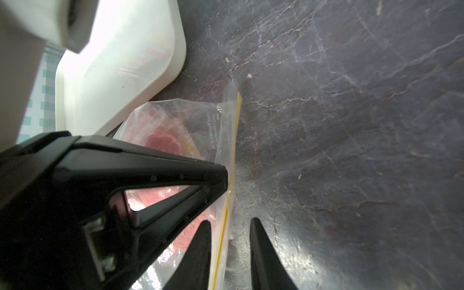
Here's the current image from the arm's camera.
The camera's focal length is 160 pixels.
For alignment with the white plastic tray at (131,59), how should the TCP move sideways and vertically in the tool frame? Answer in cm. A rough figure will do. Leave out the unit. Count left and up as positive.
(15, 8)
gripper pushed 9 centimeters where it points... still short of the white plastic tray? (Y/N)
Y
